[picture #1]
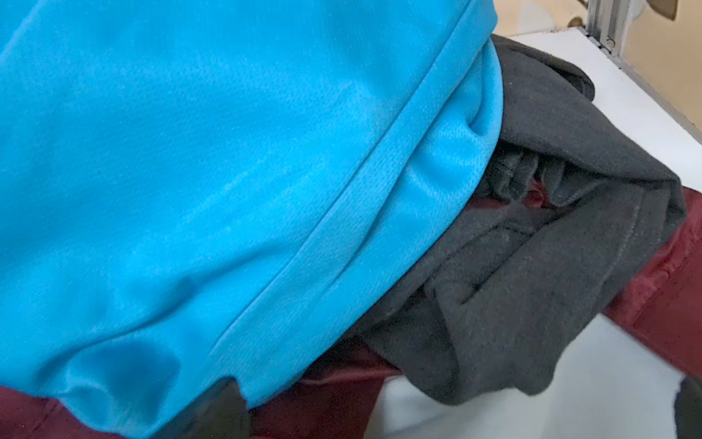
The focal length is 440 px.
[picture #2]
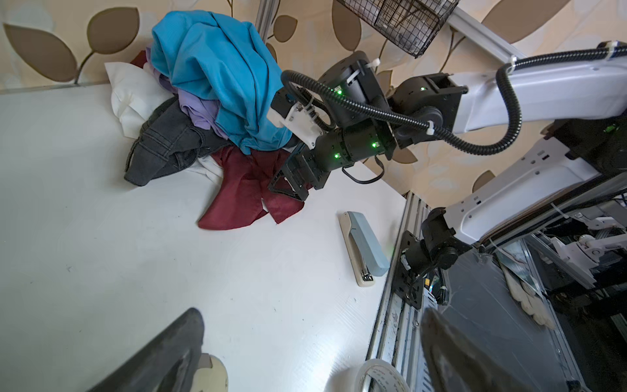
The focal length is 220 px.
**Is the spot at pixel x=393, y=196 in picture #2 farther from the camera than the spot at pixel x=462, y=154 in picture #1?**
yes

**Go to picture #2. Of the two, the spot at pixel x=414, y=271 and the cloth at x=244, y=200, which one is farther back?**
the spot at pixel x=414, y=271

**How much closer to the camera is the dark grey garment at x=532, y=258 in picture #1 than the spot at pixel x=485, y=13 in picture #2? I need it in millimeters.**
324 mm

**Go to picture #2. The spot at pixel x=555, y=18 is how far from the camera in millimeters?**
462 mm

